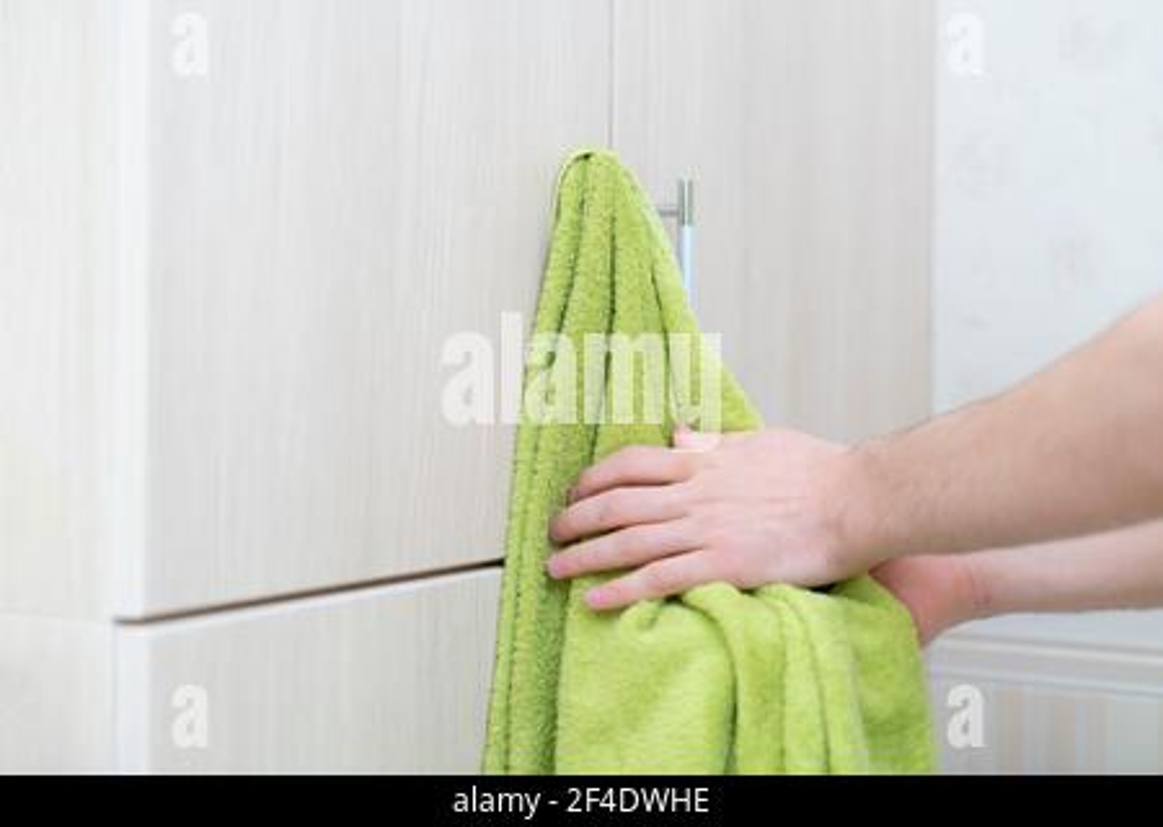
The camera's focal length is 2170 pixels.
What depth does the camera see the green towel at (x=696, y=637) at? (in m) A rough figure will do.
About 1.24m.
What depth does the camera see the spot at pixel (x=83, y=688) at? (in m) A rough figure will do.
About 1.11m.
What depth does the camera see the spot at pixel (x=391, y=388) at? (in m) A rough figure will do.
About 1.25m.
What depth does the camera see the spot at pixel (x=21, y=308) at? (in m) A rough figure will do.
About 1.14m.
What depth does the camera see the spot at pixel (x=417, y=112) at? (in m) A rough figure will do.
About 1.27m.
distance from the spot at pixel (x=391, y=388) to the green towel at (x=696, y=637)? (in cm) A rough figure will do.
Best guess: 23cm.
